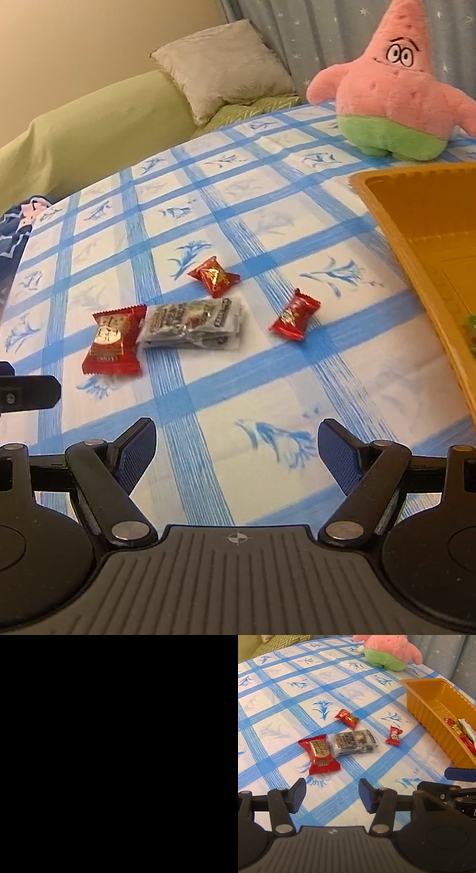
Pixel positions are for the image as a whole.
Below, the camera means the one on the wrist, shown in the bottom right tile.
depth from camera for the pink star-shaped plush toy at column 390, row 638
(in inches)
I'd estimate 16.6 in.
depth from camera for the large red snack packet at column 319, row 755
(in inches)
I'd estimate 9.5 in.
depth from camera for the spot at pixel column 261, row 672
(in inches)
I'd estimate 15.6 in.
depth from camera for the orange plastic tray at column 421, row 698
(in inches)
I'd estimate 12.7 in.
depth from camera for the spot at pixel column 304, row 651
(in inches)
I'd estimate 20.4 in.
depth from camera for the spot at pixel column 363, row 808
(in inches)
I'd estimate 9.3 in.
